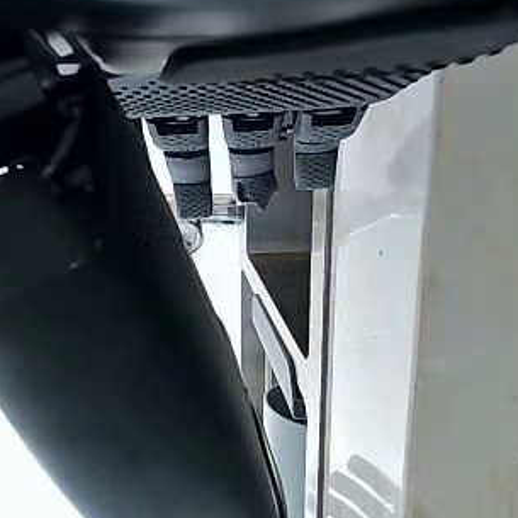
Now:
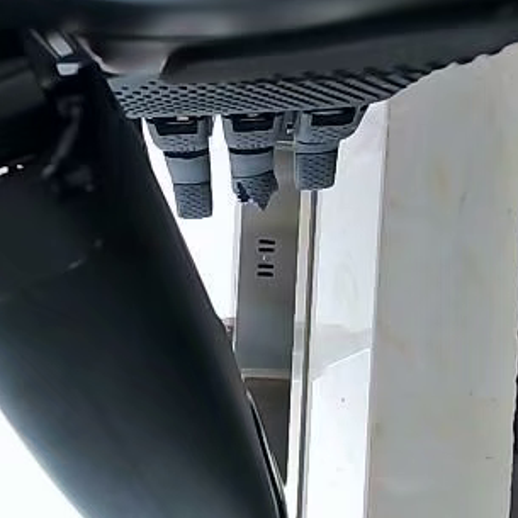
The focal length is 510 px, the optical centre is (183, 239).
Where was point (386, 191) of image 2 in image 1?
out of view
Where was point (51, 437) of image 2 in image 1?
on the gripper
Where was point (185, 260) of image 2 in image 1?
on the gripper
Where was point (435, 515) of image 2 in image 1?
[507, 384]
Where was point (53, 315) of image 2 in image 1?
on the gripper
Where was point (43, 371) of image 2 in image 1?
on the gripper
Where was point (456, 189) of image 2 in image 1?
out of view
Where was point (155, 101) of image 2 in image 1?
on the gripper
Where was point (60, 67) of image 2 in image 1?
on the gripper
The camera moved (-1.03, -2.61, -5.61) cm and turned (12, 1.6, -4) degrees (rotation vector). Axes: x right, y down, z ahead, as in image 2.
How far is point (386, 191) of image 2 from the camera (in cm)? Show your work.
Same point in image 1: out of view, so can't triangulate
Depth by eye ≈ 19.0 cm
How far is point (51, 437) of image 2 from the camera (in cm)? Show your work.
Same point in image 1: it moves with the camera, so can't triangulate
Depth by eye ≈ 7.0 cm
